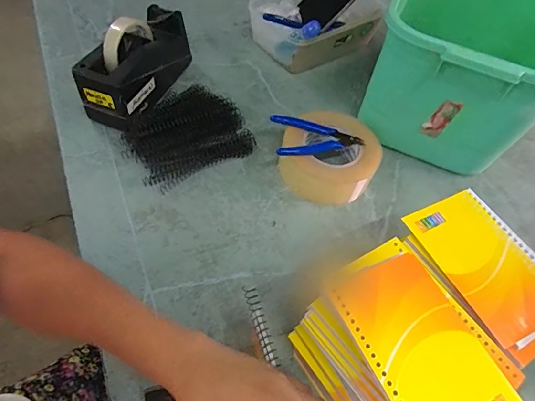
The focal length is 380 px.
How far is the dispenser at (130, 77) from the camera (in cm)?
58.1
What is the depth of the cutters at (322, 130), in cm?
51.4
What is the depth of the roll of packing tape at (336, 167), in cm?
52.7
